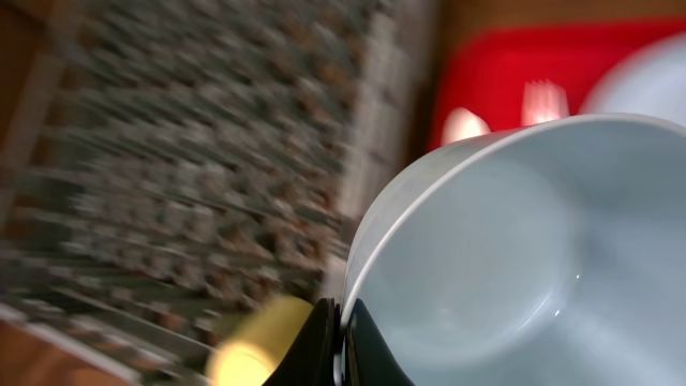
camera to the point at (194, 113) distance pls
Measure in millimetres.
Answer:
439
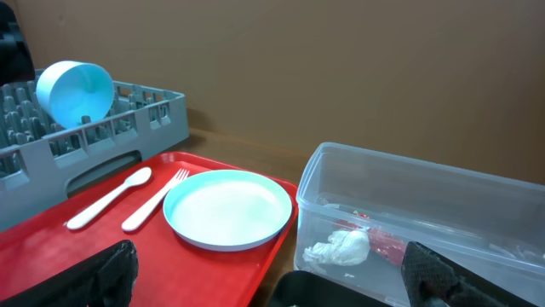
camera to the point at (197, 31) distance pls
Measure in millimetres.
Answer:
613
